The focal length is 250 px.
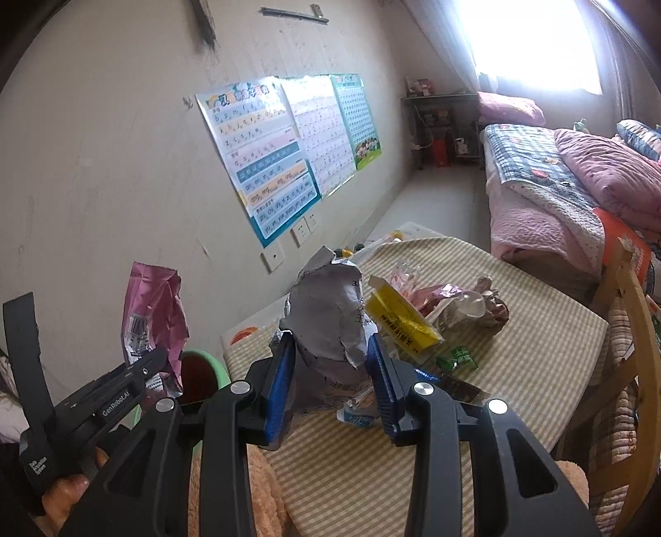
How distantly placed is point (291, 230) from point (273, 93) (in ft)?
1.84

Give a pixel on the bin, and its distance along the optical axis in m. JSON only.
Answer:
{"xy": [206, 371], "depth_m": 0.433}

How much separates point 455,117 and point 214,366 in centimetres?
267.3

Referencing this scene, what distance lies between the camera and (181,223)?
1.968ft

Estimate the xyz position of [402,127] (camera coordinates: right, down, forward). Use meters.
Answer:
(0.613, -1.305, 1.844)

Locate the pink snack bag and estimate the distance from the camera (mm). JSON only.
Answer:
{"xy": [153, 313], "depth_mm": 176}

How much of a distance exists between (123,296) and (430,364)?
0.68 meters

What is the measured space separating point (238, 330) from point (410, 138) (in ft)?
7.42

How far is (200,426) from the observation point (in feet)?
0.20

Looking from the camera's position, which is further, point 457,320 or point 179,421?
point 457,320

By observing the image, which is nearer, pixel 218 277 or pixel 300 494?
pixel 300 494

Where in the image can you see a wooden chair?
(645, 365)

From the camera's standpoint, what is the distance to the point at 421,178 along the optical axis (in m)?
1.99

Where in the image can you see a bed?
(557, 186)

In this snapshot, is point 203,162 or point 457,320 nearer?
point 457,320

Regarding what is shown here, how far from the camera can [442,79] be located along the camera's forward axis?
5.687 feet

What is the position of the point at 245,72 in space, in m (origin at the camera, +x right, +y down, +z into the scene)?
(-0.300, -0.721, 0.630)

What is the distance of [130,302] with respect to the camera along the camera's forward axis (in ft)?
0.56

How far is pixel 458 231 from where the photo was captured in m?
1.30

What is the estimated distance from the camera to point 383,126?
1537mm

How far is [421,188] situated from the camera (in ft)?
6.05

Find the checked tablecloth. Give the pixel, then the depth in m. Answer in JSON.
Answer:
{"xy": [516, 363], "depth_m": 0.267}

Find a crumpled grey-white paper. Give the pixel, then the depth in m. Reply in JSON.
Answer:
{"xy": [330, 318], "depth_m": 0.116}
